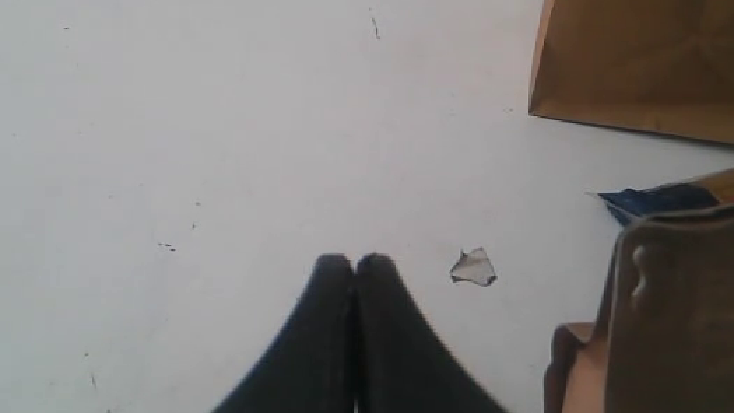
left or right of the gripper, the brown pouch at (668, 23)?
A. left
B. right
B. right
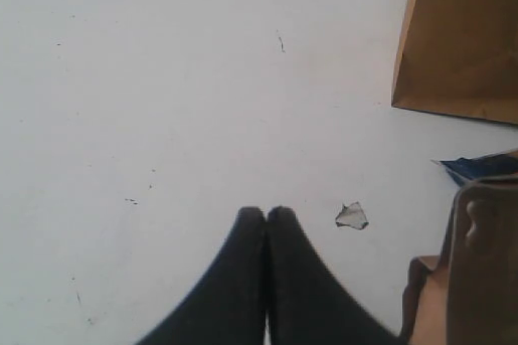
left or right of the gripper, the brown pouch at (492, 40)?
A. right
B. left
A. right
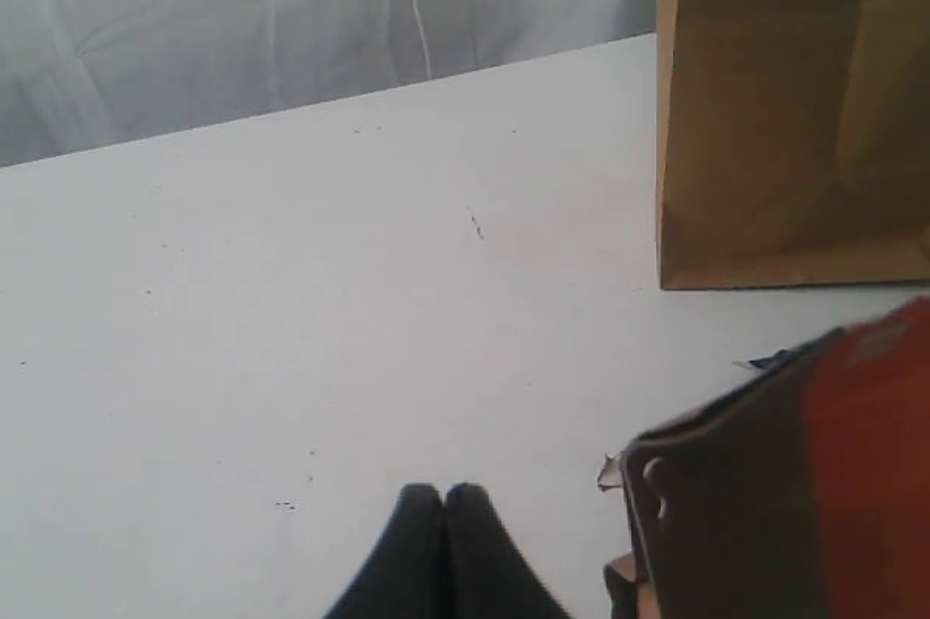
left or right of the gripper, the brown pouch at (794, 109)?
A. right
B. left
A. right
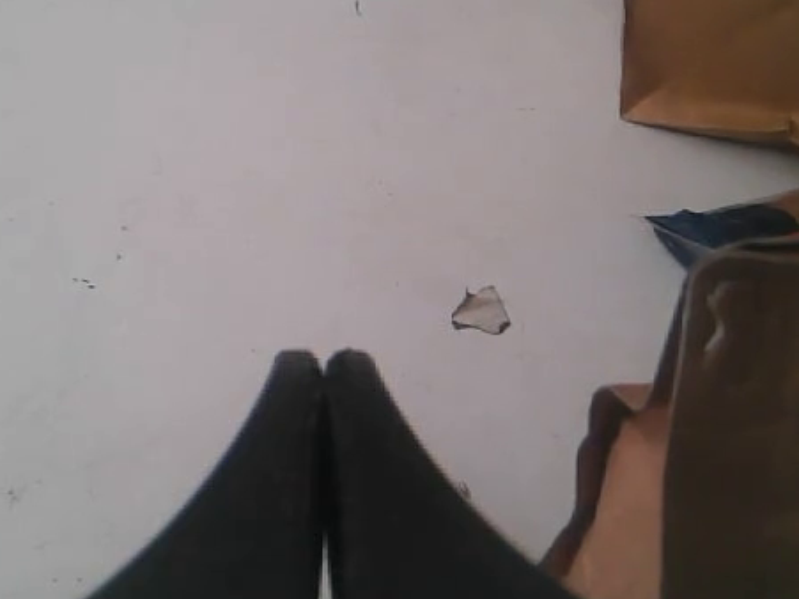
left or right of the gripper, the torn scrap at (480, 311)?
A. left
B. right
B. right
